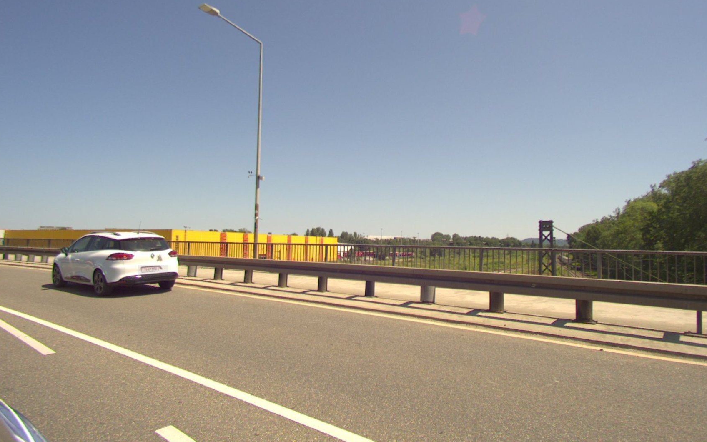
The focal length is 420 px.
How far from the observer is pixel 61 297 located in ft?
31.2

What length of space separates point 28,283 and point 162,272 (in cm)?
569

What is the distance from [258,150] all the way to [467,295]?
9890 mm

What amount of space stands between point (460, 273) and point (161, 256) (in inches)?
254

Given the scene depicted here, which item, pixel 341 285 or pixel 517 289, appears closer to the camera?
pixel 517 289

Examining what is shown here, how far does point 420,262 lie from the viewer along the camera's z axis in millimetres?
10851

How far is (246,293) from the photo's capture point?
972cm

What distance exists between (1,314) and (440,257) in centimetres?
920

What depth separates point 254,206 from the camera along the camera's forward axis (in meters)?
15.4

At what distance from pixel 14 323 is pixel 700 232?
82.1 m

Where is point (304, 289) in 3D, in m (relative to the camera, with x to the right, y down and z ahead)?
(-1.15, 1.59, 9.93)

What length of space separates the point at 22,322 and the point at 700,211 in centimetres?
8861

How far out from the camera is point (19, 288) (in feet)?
36.7

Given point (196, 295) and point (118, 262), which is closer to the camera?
point (118, 262)

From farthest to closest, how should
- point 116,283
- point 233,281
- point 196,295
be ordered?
point 233,281, point 196,295, point 116,283

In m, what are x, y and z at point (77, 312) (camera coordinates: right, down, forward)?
(-5.12, 1.64, 7.73)

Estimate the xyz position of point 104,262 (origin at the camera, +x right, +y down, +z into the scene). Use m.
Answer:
(-5.49, 0.88, 9.18)

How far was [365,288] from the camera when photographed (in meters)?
10.1

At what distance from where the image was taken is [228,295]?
962 centimetres

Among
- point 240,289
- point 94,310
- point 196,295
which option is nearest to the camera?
point 94,310

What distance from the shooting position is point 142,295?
31.6 ft

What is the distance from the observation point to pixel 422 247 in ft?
35.7

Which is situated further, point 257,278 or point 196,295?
point 257,278
